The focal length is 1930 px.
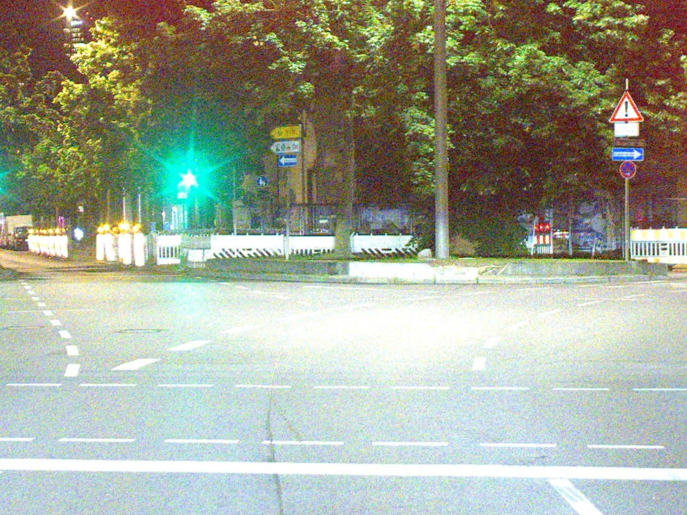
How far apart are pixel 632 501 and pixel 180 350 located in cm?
1205

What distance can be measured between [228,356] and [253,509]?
10.9m

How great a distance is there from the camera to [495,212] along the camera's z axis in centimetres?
5250

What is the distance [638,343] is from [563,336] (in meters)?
1.35

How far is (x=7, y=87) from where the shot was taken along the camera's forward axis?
6529 cm

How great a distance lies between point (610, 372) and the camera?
18.8m

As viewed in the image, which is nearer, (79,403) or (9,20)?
(79,403)

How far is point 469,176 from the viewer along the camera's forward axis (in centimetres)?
5446

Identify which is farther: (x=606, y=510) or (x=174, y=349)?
(x=174, y=349)

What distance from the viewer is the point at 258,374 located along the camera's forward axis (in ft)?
60.9

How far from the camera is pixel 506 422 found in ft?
47.8

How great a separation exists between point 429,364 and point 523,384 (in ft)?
7.04

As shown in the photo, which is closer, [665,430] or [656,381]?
[665,430]

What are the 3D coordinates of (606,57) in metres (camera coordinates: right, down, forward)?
(7.04, -5.32, 52.10)

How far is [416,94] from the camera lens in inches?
1832

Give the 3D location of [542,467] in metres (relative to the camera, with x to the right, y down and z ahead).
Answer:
(1.22, 1.28, 11.93)

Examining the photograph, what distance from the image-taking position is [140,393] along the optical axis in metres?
16.8

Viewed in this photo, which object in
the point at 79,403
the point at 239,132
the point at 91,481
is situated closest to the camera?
the point at 91,481

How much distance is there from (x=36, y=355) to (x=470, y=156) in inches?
1186

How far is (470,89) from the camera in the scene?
166ft

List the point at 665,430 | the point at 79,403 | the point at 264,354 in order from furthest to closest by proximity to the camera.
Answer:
the point at 264,354 > the point at 79,403 > the point at 665,430

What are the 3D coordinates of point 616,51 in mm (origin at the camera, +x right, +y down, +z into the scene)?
(7348, -5515, 52352)

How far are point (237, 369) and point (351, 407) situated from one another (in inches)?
148
